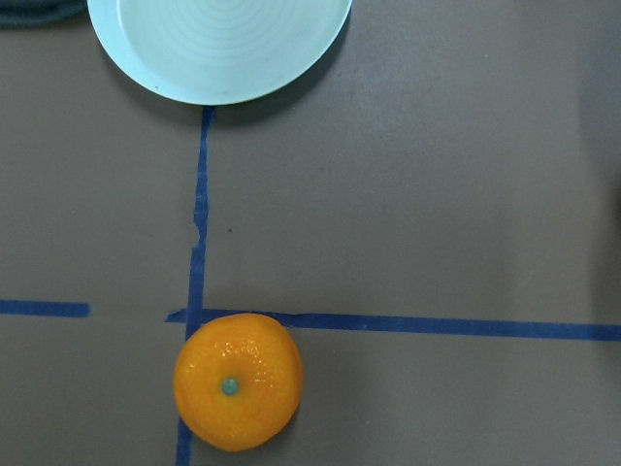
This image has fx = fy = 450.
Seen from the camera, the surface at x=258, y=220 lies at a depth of 30.1 centimetres.
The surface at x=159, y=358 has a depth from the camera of 29.5 centimetres.
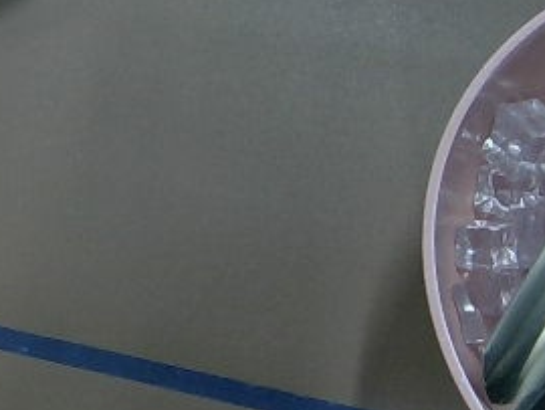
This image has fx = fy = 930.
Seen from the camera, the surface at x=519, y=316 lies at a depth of 33.4 centimetres.
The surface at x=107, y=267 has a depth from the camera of 40.6 centimetres.
